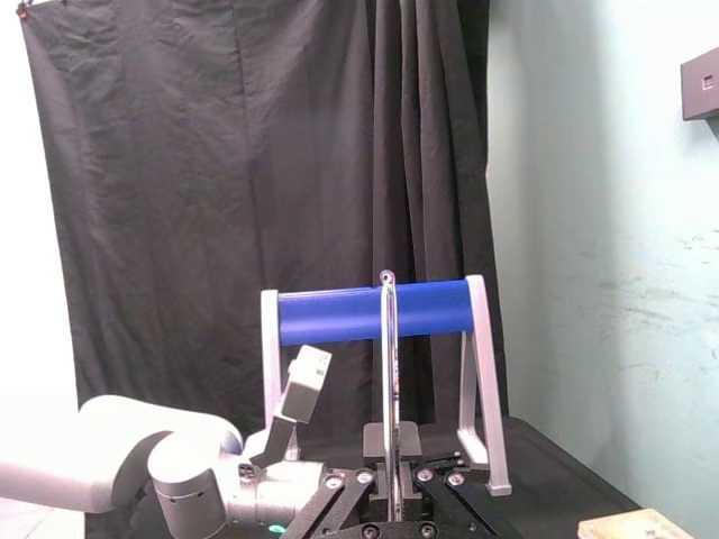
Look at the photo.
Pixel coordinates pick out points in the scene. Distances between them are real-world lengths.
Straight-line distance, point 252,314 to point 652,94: 3.6 ft.
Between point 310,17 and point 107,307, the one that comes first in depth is point 310,17.
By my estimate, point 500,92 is 4.2 ft from the camera.
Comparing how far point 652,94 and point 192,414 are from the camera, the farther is point 652,94.
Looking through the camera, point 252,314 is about 4.4 ft away.
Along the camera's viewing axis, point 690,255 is 2.4 ft out.
